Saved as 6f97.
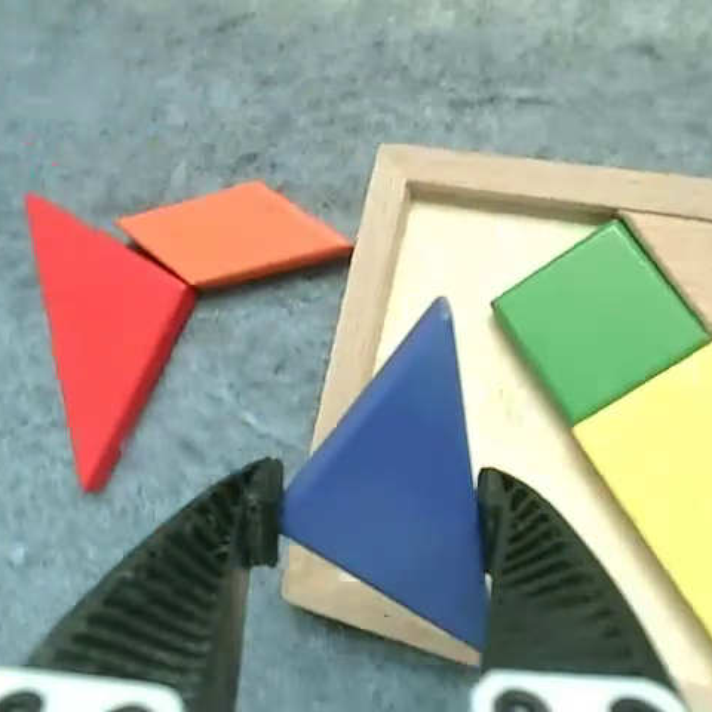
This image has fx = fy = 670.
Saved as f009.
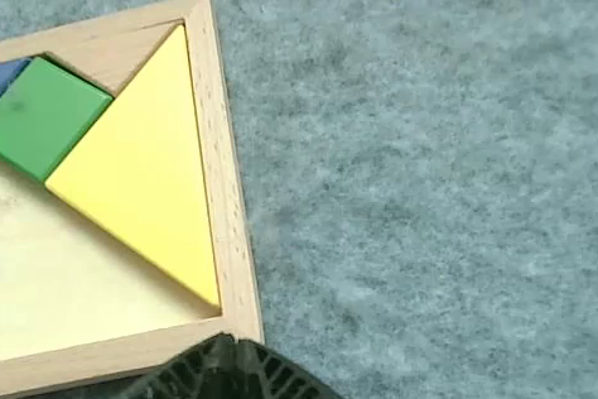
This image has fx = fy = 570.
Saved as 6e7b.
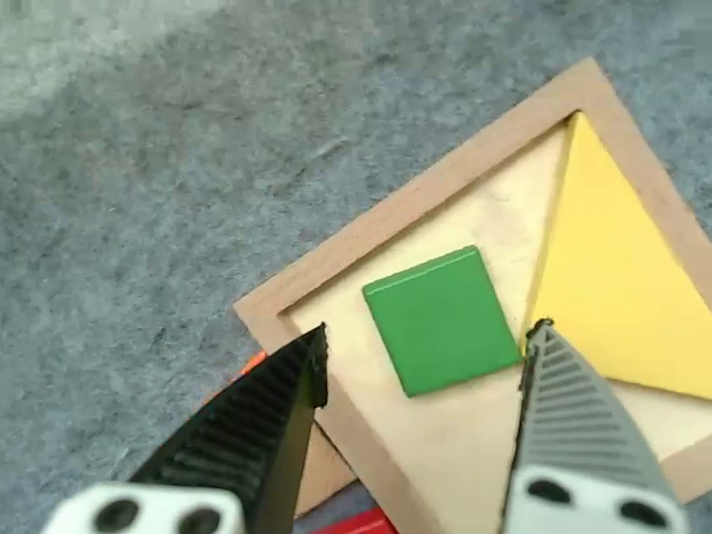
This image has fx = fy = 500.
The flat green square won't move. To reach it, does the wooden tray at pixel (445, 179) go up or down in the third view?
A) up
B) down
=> B
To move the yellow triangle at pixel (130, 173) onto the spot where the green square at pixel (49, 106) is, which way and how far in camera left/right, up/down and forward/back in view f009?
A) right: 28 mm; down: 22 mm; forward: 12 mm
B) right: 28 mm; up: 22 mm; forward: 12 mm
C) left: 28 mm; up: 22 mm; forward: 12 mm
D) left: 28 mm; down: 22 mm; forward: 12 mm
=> C
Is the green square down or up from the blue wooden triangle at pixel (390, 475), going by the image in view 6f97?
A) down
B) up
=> B
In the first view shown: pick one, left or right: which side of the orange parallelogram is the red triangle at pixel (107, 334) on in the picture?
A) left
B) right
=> A
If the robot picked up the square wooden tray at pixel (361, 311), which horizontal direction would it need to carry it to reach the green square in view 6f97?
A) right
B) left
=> A
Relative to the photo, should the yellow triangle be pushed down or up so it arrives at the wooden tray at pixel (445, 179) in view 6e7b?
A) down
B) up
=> B
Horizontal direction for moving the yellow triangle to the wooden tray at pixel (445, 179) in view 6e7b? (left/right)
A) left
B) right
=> A
